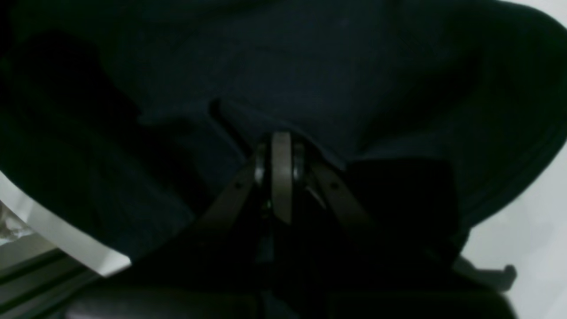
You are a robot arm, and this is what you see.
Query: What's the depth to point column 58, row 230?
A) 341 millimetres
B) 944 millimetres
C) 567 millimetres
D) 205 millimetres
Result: D) 205 millimetres
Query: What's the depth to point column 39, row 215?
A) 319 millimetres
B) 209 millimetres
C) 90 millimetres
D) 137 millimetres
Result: B) 209 millimetres
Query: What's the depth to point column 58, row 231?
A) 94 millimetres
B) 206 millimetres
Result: B) 206 millimetres
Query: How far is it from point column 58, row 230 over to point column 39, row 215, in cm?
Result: 2.4 centimetres
